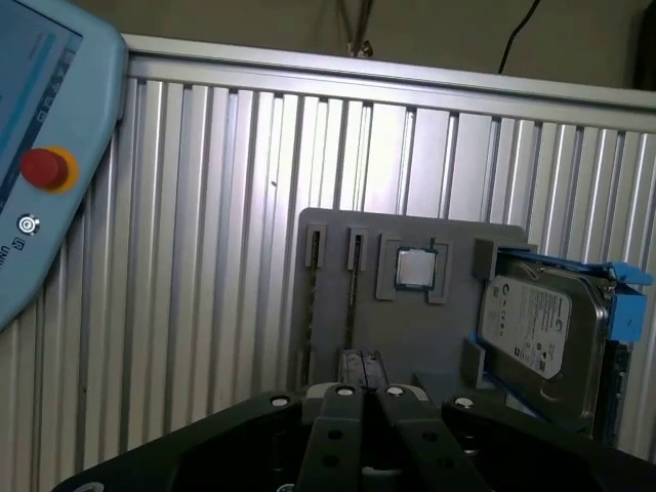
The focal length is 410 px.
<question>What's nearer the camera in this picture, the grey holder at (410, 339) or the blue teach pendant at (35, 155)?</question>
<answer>The blue teach pendant is closest.</answer>
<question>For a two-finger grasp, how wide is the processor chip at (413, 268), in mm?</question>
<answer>It measures about 33 millimetres.</answer>
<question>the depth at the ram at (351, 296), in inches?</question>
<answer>The camera is 14.2 inches from the ram at (351, 296).</answer>
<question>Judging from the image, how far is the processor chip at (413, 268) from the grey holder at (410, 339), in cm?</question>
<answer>Just about 6.9 centimetres.</answer>
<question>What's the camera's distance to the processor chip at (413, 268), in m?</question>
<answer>The processor chip at (413, 268) sits about 0.355 metres away.</answer>
